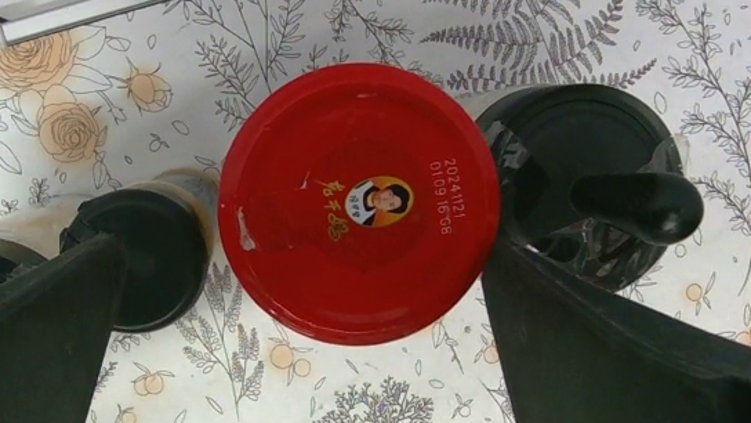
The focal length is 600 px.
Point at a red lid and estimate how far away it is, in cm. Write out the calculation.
Location: (356, 213)
Edges: (220, 203), (499, 203)
Size in the image = 499 - 220 = 279 px
Actual size: about 6.4 cm
Depth = focal length * actual size / size in the image = 600 * 6.4 / 279 = 13.8 cm
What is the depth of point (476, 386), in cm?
28.3
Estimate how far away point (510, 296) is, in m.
0.128
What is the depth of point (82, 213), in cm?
16.3
